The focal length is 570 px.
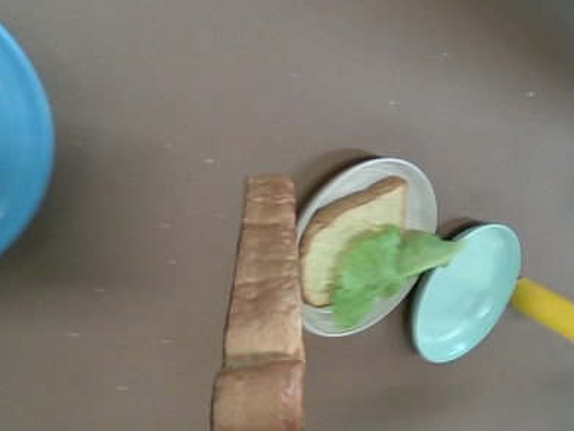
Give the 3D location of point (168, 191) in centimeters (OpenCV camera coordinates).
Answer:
(-9.5, -2.0, 46.3)

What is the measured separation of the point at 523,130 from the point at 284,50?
39.2cm

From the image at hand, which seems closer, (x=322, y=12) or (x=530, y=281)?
(x=322, y=12)

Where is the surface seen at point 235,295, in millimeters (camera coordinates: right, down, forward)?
(-14, 21, 151)

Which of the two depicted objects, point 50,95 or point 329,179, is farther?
point 329,179

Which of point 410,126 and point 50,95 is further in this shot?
point 410,126

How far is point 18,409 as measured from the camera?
456 millimetres

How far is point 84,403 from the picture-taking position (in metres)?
0.490

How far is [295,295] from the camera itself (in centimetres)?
15.3

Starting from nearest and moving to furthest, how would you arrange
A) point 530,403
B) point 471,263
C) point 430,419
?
point 471,263 < point 430,419 < point 530,403

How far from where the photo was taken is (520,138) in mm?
724

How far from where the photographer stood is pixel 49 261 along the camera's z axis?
1.399 ft

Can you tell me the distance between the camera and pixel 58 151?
0.400 metres

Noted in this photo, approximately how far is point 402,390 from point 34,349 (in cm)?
50.2

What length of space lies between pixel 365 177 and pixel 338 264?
0.091 m

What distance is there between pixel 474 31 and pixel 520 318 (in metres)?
0.504

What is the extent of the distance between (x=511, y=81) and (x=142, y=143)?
0.455 metres

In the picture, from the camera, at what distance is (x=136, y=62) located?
0.409m

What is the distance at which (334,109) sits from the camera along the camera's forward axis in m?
0.530

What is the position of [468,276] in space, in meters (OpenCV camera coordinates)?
(0.246, 0.083, 0.768)

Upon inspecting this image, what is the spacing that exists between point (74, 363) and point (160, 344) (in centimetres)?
7.5

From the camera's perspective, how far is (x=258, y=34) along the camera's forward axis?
45.6 cm

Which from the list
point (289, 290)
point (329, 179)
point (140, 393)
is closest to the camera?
point (289, 290)
